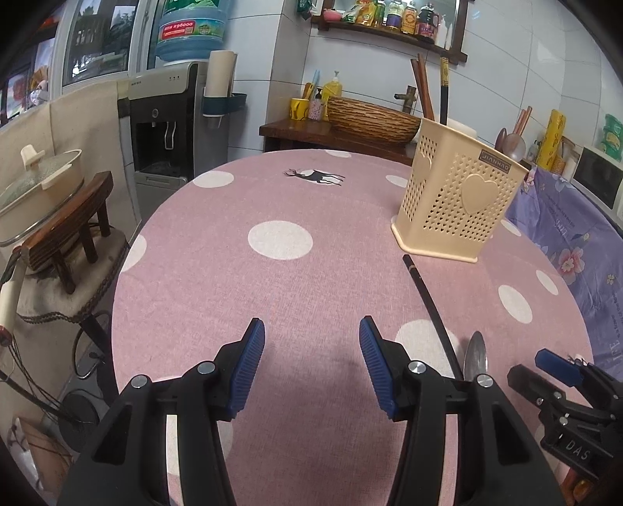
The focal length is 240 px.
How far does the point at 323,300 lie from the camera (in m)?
0.201

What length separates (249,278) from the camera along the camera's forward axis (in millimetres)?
206

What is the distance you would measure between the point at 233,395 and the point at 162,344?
0.112m

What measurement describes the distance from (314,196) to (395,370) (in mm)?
303

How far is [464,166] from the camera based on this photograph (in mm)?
193

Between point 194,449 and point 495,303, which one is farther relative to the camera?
point 495,303

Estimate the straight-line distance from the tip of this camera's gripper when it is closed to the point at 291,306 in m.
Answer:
0.063

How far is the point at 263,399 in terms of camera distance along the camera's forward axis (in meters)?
0.130

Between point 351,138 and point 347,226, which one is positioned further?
point 351,138

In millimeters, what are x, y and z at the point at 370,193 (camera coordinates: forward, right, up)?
(390, 100, 115)

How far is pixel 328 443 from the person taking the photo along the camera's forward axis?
11.3cm

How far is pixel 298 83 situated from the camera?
3.102ft

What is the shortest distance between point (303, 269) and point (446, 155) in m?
0.181

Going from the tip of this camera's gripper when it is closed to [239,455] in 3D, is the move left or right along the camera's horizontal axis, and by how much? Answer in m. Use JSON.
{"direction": "left", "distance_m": 0.042}

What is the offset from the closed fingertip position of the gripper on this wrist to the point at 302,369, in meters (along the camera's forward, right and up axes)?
(0.019, -0.006, -0.039)

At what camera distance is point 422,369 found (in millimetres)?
73

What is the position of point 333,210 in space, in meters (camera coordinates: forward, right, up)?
(0.321, 0.029, 0.069)

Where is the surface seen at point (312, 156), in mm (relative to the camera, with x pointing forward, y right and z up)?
(507, 2, 238)

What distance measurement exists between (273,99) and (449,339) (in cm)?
97.4

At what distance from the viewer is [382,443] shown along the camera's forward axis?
0.373ft

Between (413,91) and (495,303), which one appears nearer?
(495,303)

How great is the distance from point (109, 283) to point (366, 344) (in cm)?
46.0

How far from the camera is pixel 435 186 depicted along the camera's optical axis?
8.43 inches

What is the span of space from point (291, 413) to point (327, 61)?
1.331 meters

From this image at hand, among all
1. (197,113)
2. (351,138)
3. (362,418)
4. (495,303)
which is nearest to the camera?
(362,418)

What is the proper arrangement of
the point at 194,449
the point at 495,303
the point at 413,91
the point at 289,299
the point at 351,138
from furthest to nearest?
the point at 413,91
the point at 351,138
the point at 495,303
the point at 289,299
the point at 194,449

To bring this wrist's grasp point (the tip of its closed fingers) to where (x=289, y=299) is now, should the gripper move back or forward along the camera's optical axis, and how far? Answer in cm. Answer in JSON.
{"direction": "forward", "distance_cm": 6.5}
